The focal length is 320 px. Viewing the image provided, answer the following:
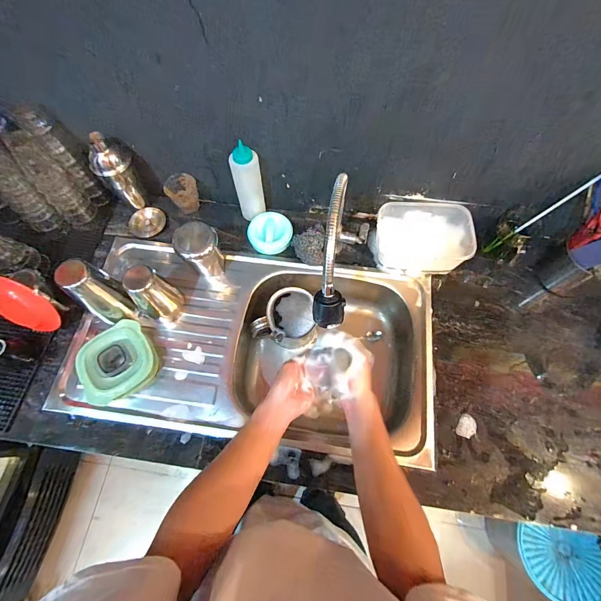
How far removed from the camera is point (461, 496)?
57.2 centimetres

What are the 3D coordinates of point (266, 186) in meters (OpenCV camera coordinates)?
(-0.078, -0.266, 0.751)

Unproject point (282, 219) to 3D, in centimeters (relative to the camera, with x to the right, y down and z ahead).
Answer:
(-4.3, -19.6, 77.4)

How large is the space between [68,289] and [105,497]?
1.23 meters

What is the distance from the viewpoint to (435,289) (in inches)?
28.74

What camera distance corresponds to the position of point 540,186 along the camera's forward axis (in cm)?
64.2

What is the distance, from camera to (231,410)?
63.1cm

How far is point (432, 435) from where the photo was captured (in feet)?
1.99

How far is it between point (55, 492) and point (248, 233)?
4.159ft

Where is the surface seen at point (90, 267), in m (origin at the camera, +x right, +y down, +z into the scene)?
(-0.374, -0.059, 0.574)

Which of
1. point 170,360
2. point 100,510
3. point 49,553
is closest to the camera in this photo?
point 170,360

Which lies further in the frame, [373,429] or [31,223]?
[31,223]

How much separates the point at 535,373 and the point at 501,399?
0.337 feet

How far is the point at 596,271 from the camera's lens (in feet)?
2.03

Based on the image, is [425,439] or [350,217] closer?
[425,439]

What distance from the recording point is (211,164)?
750 mm

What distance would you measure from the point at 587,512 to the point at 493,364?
27.7 centimetres

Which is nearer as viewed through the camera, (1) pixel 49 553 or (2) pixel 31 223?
(2) pixel 31 223

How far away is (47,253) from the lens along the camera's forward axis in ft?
2.57

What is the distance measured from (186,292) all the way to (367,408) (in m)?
0.49

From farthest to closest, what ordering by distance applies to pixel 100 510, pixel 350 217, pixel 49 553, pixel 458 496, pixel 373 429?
1. pixel 100 510
2. pixel 49 553
3. pixel 350 217
4. pixel 458 496
5. pixel 373 429

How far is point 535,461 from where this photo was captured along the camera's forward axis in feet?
1.93

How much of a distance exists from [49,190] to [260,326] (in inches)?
20.63
